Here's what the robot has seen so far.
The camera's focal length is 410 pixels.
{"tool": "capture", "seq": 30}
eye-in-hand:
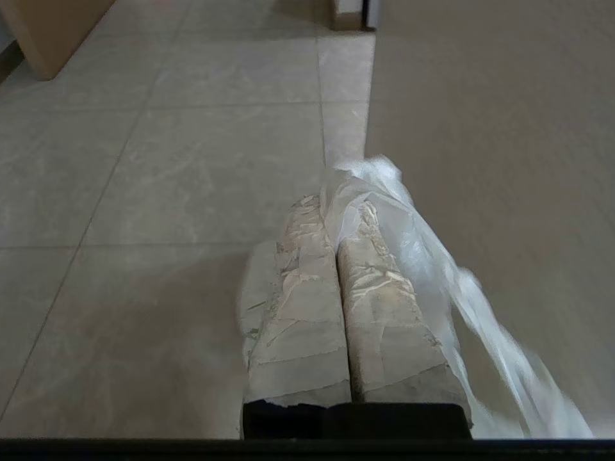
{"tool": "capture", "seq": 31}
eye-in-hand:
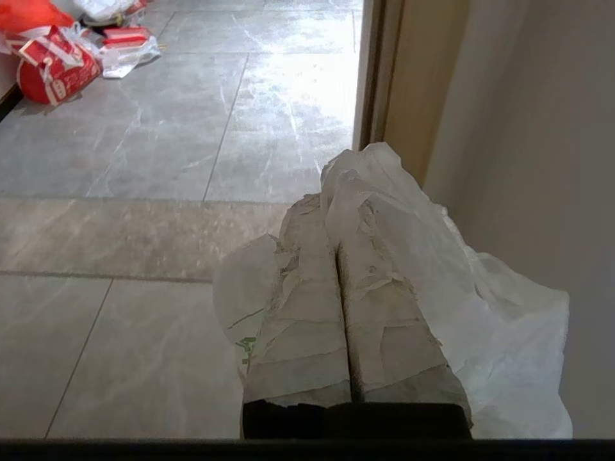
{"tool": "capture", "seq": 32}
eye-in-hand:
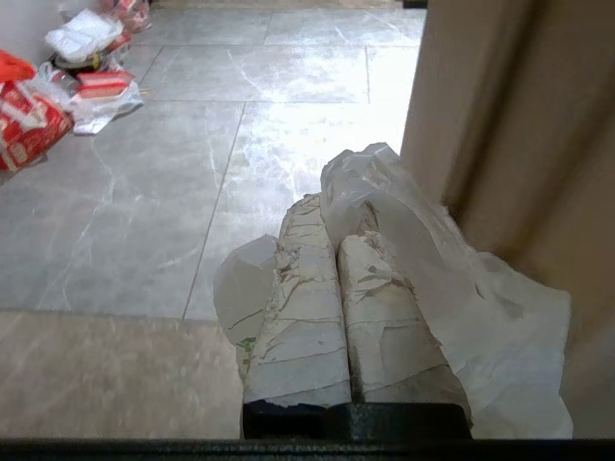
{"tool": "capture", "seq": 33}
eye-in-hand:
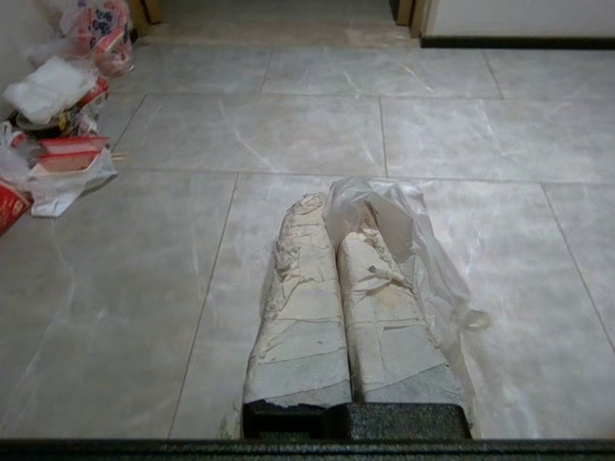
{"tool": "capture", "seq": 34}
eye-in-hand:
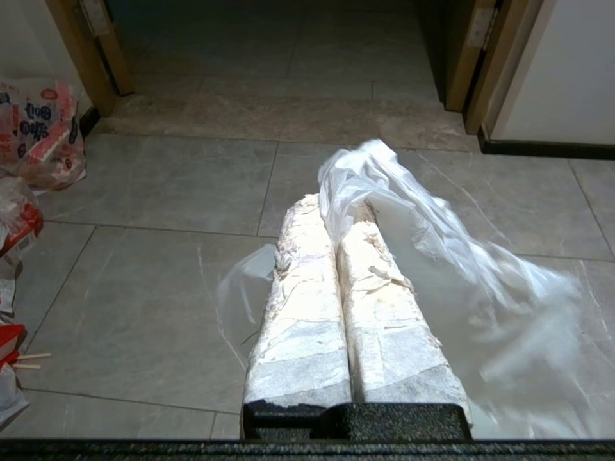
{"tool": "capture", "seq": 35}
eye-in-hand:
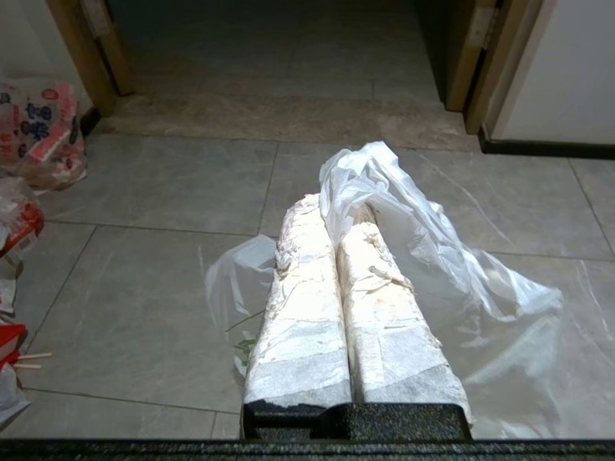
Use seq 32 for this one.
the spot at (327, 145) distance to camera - 121.2 centimeters
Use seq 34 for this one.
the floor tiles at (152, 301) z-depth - 86.3 centimeters
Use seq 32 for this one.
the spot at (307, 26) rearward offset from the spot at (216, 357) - 95.5 centimeters
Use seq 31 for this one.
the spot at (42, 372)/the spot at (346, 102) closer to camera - the spot at (42, 372)
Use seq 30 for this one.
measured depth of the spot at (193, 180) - 113.1 centimeters
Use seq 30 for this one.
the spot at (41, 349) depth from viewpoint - 80.2 centimeters
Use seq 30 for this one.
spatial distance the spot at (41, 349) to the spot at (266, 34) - 147.7 centimeters
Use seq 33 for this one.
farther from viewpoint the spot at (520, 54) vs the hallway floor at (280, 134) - the spot at (520, 54)
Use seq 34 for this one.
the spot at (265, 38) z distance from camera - 167.4 centimeters
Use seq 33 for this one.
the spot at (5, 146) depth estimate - 116.1 centimeters
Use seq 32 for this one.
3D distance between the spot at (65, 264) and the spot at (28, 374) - 26.1 centimeters
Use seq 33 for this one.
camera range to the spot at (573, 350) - 79.5 centimeters
